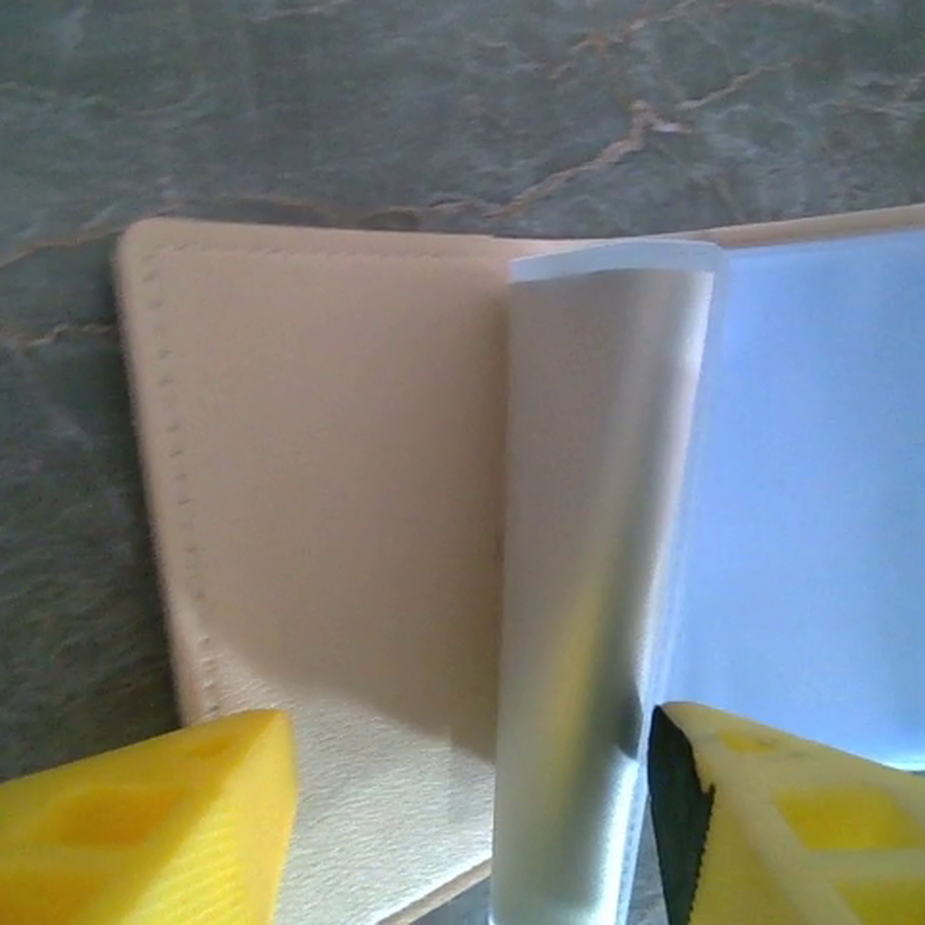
the beige card holder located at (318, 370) alignment move from the gripper axis	Left: 22 millimeters, up: 36 millimeters.
depth at the beige card holder	110 millimeters.
